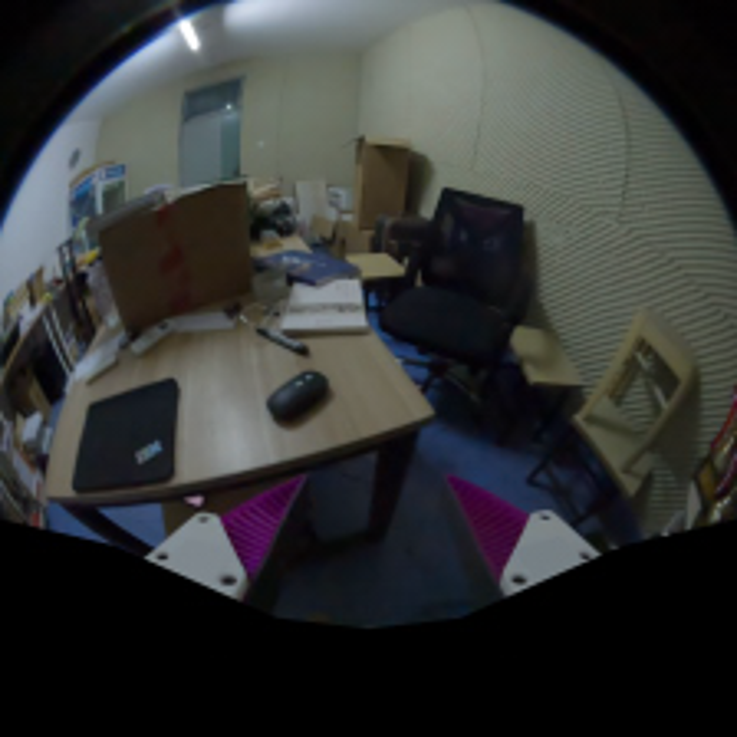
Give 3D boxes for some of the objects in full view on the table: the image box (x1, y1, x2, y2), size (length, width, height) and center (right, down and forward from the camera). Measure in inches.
black computer mouse: [267, 372, 329, 421]; [3.7, 1.7, 1.3]; [-4.0, 1.7, 16.4] in

